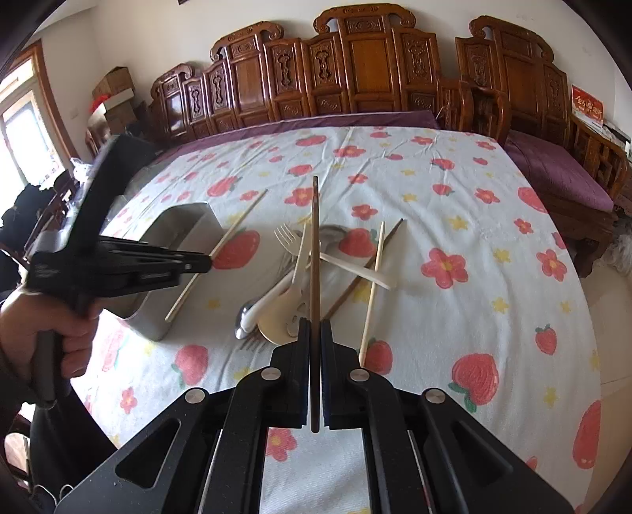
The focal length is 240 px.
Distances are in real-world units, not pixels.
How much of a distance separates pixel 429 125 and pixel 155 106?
196.5 centimetres

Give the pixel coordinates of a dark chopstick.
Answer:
[315, 245]

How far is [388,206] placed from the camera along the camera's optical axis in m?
0.325

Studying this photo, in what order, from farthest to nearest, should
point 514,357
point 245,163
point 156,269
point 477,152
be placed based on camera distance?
1. point 245,163
2. point 477,152
3. point 514,357
4. point 156,269

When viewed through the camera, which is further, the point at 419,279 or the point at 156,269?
the point at 419,279

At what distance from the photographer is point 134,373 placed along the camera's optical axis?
0.221 m

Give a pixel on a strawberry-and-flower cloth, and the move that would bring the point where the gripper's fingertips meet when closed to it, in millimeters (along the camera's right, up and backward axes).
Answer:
(454, 222), offset (186, 96, -154)

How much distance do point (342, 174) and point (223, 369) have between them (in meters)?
0.357

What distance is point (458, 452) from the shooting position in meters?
0.042

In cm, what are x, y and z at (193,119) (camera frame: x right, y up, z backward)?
(-85.8, 104.1, -134.1)

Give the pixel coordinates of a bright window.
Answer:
(22,131)

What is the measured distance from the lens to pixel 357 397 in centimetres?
7.3

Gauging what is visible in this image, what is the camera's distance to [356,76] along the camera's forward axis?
933 mm

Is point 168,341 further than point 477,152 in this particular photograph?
No

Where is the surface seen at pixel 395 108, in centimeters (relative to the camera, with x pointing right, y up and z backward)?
(39.9, 78.5, -97.5)

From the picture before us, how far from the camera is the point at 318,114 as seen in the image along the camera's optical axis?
113.1 centimetres

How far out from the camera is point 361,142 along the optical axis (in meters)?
0.495

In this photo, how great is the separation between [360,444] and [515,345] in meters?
0.169

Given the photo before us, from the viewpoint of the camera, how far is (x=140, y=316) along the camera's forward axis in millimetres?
216

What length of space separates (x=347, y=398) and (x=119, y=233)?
676 mm
